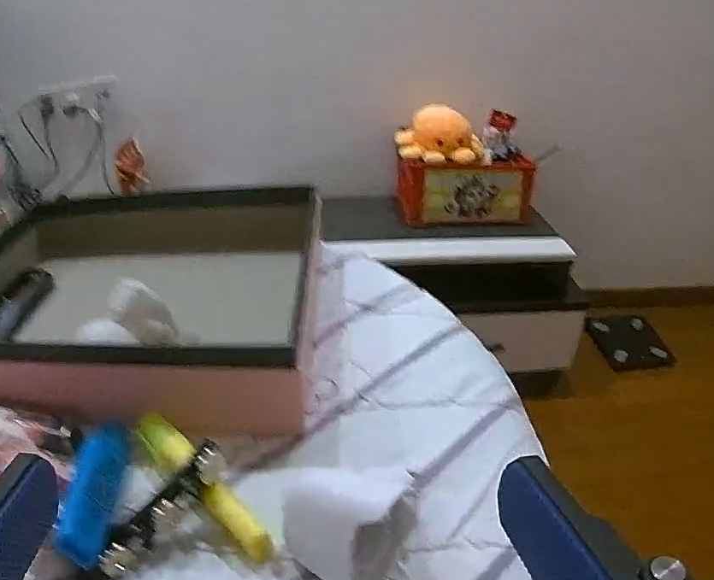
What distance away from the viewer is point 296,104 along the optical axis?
1.300 meters

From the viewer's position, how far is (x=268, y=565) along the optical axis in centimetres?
20.5

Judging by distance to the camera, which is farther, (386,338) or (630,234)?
(630,234)

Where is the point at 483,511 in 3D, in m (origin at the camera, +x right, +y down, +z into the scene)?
(0.063, 0.103, 0.231)

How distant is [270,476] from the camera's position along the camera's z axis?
0.822 ft

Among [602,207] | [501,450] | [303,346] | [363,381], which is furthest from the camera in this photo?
[602,207]

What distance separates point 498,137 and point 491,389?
3.791 feet

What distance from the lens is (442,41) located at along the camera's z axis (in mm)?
1250

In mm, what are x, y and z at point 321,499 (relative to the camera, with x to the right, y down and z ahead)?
(-12, 80, 191)

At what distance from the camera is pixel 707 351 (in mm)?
1493

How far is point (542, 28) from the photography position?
1246 millimetres

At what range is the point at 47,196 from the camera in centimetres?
131.9

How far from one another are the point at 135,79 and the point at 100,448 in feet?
4.079

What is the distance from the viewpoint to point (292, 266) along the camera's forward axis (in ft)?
1.432

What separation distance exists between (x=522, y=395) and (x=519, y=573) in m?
1.211

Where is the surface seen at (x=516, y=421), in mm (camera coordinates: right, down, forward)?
(94, 74, 288)

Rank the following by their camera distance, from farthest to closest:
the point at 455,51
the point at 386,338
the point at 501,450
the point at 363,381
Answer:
the point at 455,51 → the point at 386,338 → the point at 363,381 → the point at 501,450

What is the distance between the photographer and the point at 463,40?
1.253 metres

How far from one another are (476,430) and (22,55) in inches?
57.45

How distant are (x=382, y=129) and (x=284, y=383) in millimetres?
1203

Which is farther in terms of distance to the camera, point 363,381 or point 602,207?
point 602,207

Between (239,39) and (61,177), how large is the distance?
0.636m

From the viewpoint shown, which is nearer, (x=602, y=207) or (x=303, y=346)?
(x=303, y=346)
